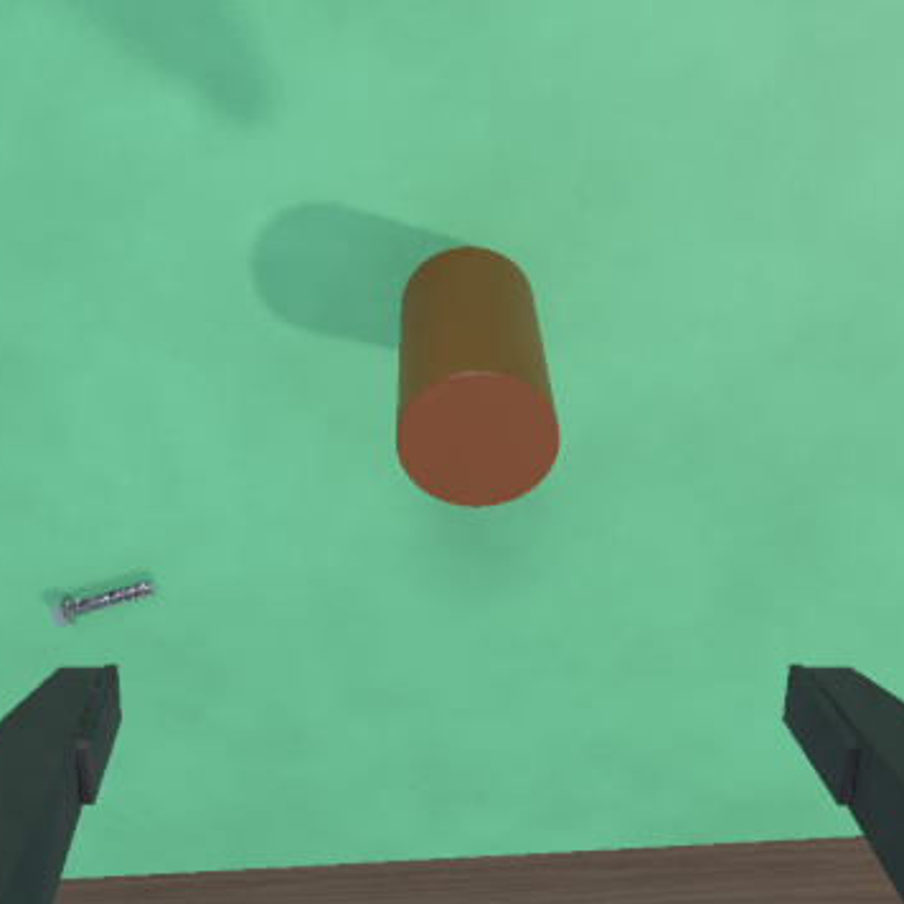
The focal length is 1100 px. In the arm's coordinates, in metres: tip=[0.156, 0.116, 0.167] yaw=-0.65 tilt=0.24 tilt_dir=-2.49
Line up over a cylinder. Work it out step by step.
Cylinder: at (473, 382)
Spot straight below the gripper: (437, 233)
Offset right in the image ≈ 0.007 m
Offset up in the image ≈ -0.006 m
Image right, in the arm's axes = (cos(yaw), sin(yaw)) = (cos(-0.65), sin(-0.65)) = (0.796, -0.605)
Image up, in the arm's axes = (-sin(yaw), cos(yaw)) = (0.605, 0.796)
Move = offset right × image right + offset up × image up = 0.007 × (0.796, -0.605) + (-0.006) × (0.605, 0.796) = (0.002, -0.009) m
Target = tip + move = (0.156, 0.116) + (0.002, -0.009) = (0.158, 0.107) m
Distance to move = √(0.002² + (-0.009)²) = 0.009 m
Lined up before moving (within 0.02 m)? 0.009 < 0.02, so yes
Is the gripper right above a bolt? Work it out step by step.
Bolt: at (102, 600)
Spot straight below the gripper: (437, 233)
Offset right in the image ≈ -0.097 m
Offset up in the image ≈ -0.120 m
Image right, in the arm's axes = (cos(yaw), sin(yaw)) = (cos(-0.65), sin(-0.65)) = (0.796, -0.605)
Image up, in the arm's axes = (-sin(yaw), cos(yaw)) = (0.605, 0.796)
Move = offset right × image right + offset up × image up = -0.097 × (0.796, -0.605) + (-0.120) × (0.605, 0.796) = (-0.150, -0.037) m
Target = tip + move = (0.156, 0.116) + (-0.150, -0.037) = (0.006, 0.079) m
Distance to move = √((-0.150)² + (-0.037)²) = 0.154 m
Lined up (within 0.02 m)? 0.154 ≥ 0.02, so no
